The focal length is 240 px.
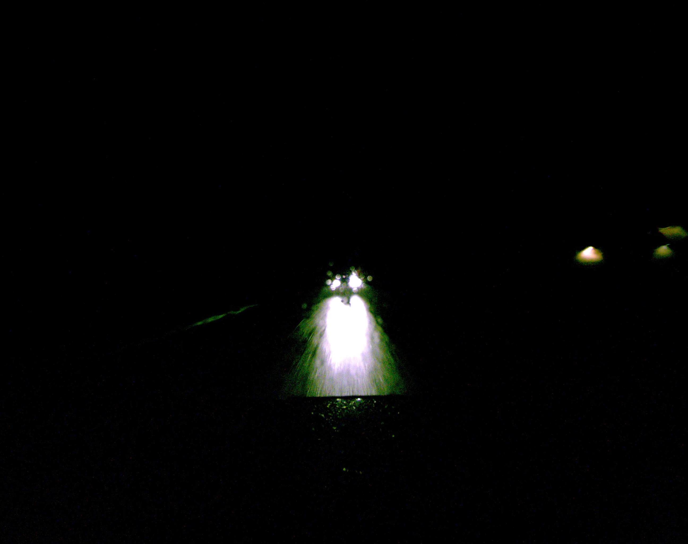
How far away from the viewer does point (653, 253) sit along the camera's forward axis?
155ft

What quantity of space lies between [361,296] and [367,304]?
4.20 meters

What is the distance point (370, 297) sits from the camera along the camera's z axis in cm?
1624

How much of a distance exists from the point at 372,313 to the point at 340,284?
9075 millimetres

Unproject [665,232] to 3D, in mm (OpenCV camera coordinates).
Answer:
(85290, -11122, 64385)

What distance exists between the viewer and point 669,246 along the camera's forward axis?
155ft

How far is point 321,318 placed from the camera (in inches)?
360

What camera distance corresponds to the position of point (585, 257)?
47.7m

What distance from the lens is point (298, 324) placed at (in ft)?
26.6

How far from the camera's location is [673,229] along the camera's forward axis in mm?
63034

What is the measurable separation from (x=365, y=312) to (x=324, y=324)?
8.93ft

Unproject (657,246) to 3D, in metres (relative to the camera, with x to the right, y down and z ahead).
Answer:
(61.21, -5.45, 47.36)

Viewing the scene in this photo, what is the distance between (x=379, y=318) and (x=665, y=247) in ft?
239

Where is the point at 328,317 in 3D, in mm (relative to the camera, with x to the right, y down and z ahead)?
(-645, 1613, 9168)

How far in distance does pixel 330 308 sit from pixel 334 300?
12.4 feet

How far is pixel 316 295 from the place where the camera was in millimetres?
18572

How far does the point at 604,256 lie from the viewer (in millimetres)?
47657
